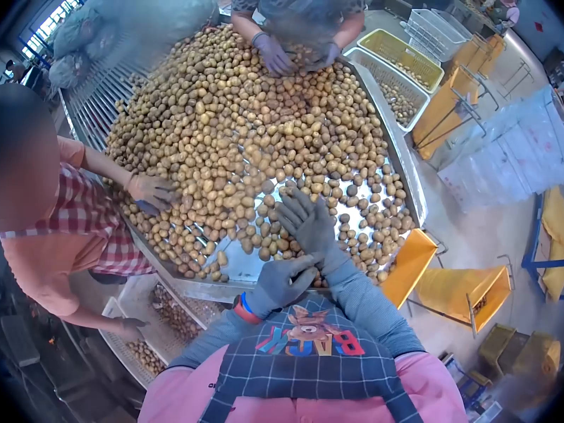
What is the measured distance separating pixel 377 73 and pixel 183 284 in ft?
4.973

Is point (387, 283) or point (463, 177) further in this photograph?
point (463, 177)

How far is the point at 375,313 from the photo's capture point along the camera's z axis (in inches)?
13.77

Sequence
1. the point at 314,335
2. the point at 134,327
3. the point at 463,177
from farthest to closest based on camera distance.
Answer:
1. the point at 463,177
2. the point at 134,327
3. the point at 314,335

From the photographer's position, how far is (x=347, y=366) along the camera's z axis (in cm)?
20.7

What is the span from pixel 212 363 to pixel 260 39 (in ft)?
2.680

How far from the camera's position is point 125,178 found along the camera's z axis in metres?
0.528

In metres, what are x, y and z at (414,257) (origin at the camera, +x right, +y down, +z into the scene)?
(0.676, 0.241, 0.944)

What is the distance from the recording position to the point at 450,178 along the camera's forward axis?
1.385 m

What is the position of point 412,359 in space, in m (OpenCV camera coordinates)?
(0.186, 0.216, 0.216)

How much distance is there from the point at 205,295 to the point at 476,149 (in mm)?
1726

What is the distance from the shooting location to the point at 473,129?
4.189 ft

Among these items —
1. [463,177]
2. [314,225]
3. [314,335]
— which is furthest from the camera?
[463,177]

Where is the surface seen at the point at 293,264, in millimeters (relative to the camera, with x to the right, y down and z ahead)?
(19, 87, 352)

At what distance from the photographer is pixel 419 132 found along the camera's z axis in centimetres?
144.3

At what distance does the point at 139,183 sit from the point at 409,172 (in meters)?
0.833

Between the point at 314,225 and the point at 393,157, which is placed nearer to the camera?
the point at 314,225

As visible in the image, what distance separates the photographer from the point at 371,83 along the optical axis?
62.7 cm

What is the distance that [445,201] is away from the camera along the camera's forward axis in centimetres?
147.2

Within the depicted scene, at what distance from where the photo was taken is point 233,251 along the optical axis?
634mm

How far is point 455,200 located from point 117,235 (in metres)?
2.190

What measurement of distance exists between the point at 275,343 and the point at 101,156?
2.191 feet

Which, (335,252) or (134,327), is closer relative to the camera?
(335,252)
